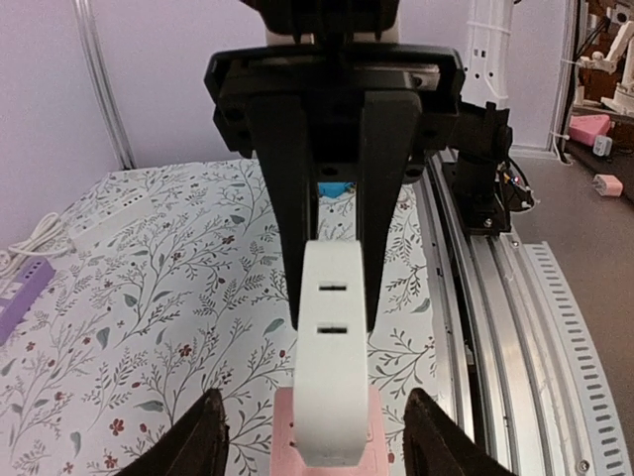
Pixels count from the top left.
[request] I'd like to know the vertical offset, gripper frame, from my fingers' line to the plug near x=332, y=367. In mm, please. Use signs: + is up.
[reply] +31
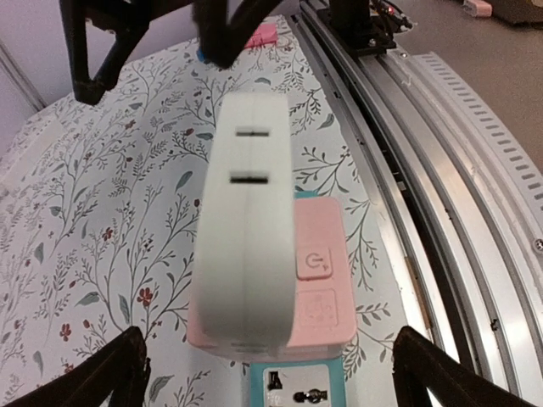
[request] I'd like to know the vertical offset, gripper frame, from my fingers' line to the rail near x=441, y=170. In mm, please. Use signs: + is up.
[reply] +20
